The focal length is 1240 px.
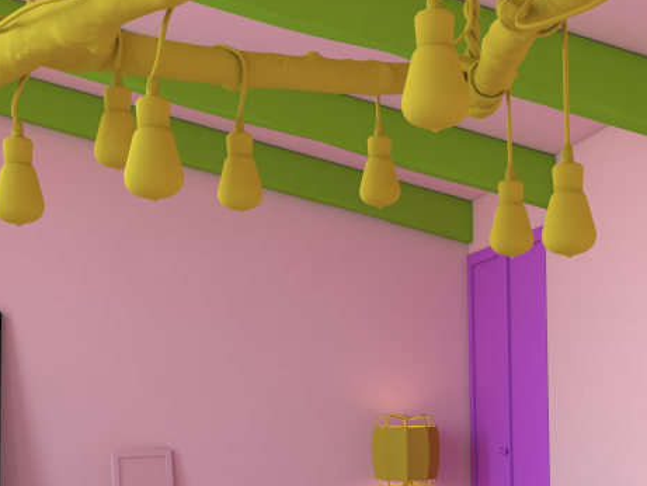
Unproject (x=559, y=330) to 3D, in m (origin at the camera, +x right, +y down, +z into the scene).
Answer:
(1.29, 0.48, 6.79)

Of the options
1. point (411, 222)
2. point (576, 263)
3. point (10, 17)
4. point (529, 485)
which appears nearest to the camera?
point (10, 17)

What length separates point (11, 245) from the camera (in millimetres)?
8258

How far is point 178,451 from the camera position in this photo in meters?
8.27

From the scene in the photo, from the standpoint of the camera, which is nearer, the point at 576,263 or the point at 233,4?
the point at 233,4

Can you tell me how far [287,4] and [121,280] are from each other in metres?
3.83

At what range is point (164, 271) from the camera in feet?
27.5

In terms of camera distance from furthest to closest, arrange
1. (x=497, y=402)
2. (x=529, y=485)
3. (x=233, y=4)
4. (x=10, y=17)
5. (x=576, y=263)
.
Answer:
(x=497, y=402) → (x=529, y=485) → (x=576, y=263) → (x=233, y=4) → (x=10, y=17)

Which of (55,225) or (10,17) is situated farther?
(55,225)

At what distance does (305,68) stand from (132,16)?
0.80 metres

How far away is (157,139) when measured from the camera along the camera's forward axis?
2129mm

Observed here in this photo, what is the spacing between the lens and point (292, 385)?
8426mm

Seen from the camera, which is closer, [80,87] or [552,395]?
[552,395]

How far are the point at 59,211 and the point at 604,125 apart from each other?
3.83 meters

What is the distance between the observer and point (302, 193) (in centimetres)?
845

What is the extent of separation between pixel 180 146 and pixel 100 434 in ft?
6.49

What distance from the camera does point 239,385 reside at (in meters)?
8.37

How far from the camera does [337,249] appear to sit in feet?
28.1

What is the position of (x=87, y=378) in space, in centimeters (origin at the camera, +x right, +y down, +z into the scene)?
(-156, 90, 823)

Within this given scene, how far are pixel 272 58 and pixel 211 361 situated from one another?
5.63m

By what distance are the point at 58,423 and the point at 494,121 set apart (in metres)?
3.59

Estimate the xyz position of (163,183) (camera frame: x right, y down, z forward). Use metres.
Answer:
(-0.27, -0.10, 2.12)

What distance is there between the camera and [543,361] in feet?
23.0
